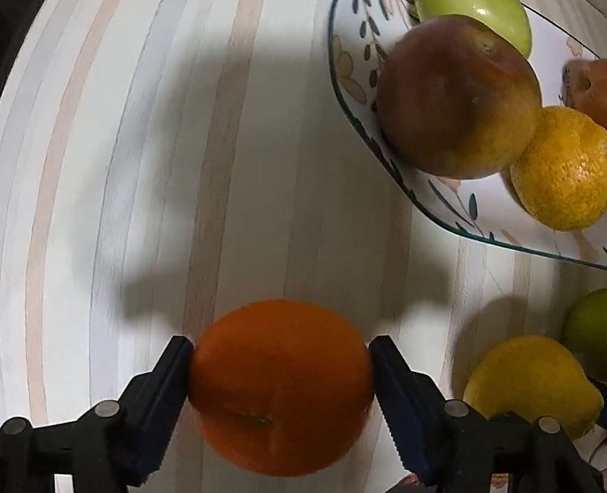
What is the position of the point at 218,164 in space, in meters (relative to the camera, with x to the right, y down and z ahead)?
(-0.036, -0.035, 0.137)

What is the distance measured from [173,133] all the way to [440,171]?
0.110 m

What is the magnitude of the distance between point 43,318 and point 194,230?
0.287ft

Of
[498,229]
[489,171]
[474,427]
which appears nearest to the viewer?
[474,427]

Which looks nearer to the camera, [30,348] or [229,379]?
[229,379]

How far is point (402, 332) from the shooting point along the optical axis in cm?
14.4

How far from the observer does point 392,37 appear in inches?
5.58

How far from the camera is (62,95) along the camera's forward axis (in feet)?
0.421

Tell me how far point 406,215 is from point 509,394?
0.087 metres

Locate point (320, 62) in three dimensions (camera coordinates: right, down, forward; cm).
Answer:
(0.9, -8.8, 14.6)

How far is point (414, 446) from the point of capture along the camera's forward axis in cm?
7.1

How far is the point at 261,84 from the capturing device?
0.464ft

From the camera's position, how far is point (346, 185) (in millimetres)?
144

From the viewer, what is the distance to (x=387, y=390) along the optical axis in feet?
0.312

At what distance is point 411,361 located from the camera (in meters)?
0.144

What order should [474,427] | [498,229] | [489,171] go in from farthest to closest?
1. [498,229]
2. [489,171]
3. [474,427]

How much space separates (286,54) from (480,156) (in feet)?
0.331

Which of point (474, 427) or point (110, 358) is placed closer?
point (474, 427)

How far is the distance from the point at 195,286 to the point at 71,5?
19.0 cm

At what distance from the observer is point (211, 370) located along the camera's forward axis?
8.8 cm

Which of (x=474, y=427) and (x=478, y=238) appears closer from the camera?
(x=474, y=427)

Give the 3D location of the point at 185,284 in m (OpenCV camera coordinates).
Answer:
(-0.048, 0.015, 0.133)

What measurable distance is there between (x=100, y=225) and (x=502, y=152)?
0.160 m
